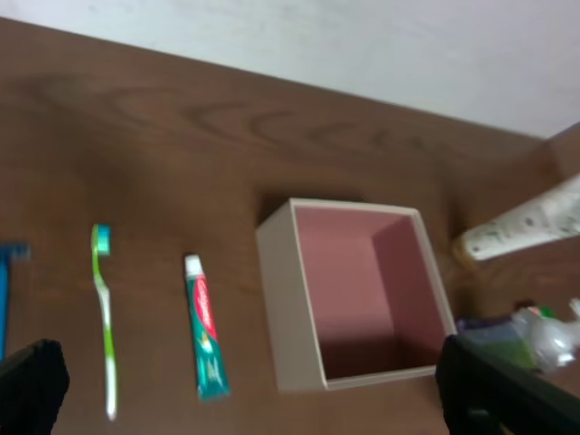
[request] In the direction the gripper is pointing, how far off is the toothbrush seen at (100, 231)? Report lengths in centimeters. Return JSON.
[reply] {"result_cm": 29.8}
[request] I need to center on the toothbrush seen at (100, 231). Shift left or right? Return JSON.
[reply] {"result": "left"}
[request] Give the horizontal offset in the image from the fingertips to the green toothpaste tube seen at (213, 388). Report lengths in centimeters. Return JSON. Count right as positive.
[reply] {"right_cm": -2.9}
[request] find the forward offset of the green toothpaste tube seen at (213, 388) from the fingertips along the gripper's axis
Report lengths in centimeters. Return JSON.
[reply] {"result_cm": 21.2}
